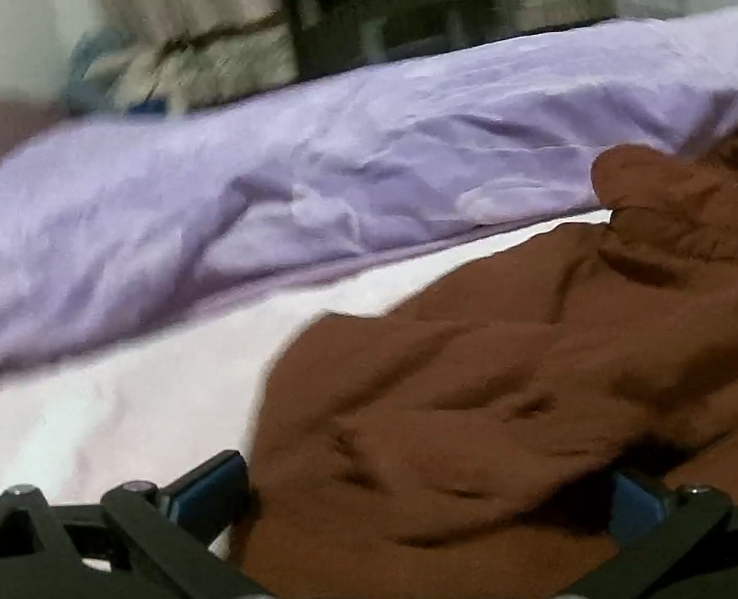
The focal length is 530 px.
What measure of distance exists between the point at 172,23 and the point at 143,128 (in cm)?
90.6

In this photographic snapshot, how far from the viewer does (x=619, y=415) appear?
135 mm

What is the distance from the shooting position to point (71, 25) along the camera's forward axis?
2.109m

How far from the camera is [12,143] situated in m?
1.423

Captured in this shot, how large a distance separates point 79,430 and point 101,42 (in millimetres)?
2440

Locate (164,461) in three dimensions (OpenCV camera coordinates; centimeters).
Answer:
(-9.8, 7.5, 23.3)

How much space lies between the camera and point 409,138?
0.388 m

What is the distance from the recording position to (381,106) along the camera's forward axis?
0.486 meters

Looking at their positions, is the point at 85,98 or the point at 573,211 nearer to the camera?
the point at 573,211

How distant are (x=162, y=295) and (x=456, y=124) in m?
0.245

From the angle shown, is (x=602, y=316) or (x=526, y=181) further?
(x=526, y=181)

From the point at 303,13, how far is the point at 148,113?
138.2 cm

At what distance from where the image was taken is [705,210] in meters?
0.208

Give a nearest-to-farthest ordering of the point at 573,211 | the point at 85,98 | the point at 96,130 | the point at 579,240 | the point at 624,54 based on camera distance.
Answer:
the point at 579,240 → the point at 573,211 → the point at 624,54 → the point at 96,130 → the point at 85,98

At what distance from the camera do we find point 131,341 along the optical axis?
1.186ft

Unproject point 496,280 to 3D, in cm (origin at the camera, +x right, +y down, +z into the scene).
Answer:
(5.4, -0.9, 22.6)

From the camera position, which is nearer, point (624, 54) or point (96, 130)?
point (624, 54)

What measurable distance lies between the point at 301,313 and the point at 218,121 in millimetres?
428

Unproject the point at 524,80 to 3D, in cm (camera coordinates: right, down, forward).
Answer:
(13.3, -19.6, 43.4)

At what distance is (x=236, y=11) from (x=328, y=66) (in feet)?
3.874

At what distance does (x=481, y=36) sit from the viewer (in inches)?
121.10

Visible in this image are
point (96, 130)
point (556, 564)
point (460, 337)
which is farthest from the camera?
point (96, 130)

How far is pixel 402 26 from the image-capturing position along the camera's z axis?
2978 mm
